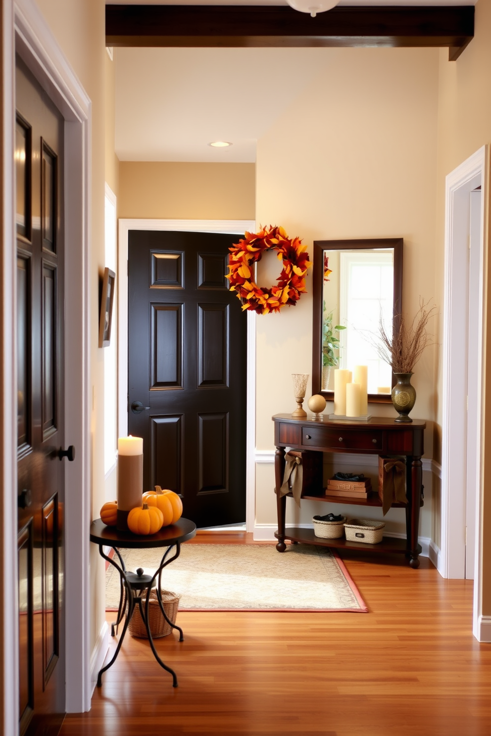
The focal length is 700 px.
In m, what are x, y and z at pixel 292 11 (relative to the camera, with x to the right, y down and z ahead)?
(0.23, -1.78, 3.48)

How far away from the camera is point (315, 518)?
4.52 metres

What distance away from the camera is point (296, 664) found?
2.90 meters

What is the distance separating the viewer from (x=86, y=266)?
2.47 metres

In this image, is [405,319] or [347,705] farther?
[405,319]

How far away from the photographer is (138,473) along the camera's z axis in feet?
8.93

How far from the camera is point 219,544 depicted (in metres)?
4.67

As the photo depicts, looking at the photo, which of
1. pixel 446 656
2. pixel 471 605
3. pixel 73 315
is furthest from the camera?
pixel 471 605

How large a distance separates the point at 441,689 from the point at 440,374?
2.01 meters

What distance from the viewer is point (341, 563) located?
13.9 ft

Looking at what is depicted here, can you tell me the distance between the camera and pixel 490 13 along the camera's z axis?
326cm

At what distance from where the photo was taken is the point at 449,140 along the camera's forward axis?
4.09m

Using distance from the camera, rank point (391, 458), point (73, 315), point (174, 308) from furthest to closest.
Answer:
point (174, 308) > point (391, 458) > point (73, 315)

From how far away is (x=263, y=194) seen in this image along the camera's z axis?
4.67 meters

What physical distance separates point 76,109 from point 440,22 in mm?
2095

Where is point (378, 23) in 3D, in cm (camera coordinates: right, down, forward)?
(67, -173, 352)

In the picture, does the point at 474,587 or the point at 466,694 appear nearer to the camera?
the point at 466,694

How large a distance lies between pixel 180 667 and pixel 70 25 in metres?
2.42

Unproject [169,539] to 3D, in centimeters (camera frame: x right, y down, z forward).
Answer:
(-27, 62, 253)

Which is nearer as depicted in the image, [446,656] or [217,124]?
[446,656]

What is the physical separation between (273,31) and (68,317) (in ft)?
6.55

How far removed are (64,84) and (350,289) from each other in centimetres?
275

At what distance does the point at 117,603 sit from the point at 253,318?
2.29m
